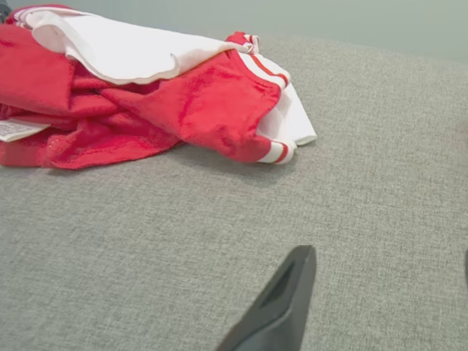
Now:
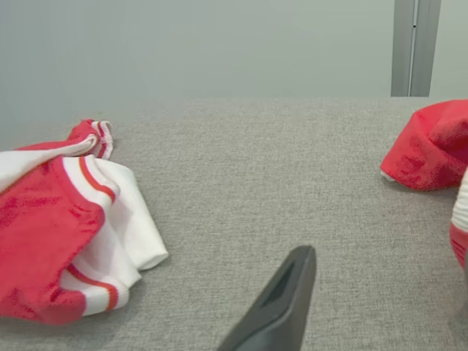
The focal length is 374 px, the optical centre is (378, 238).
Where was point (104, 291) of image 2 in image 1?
[280, 145]
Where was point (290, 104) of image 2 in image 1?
[400, 55]
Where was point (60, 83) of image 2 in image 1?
[180, 8]
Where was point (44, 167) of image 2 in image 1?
[227, 53]
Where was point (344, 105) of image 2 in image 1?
[447, 65]
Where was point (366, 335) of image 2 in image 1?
[464, 221]
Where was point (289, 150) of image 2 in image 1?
[403, 88]
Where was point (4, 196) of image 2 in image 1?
[206, 64]
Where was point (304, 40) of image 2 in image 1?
[407, 8]
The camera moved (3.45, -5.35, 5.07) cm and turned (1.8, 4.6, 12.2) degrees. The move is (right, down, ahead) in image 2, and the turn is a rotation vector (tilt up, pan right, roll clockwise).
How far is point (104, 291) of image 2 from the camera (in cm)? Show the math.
Same point in image 1: (280, 145)
Lens distortion: too large to triangulate
Estimated depth: about 15.4 cm
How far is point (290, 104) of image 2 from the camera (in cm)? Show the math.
Same point in image 1: (400, 55)
Lens distortion: small
Corrected for the turn = (400, 55) rotated by (-1.8, -4.6, -12.2) degrees = (333, 71)
Disparity in x = 333 - 290 = 43 px
Pixels from centre = 333 - 378 = -45 px
Depth = (focal length * move right - pixels from centre * move ahead) / disparity = (374 * 3.45 - (-45) * 5.07) / 43 = (1290.3 - (-228.15)) / 43 = 1518.45 / 43 = 35.3 cm
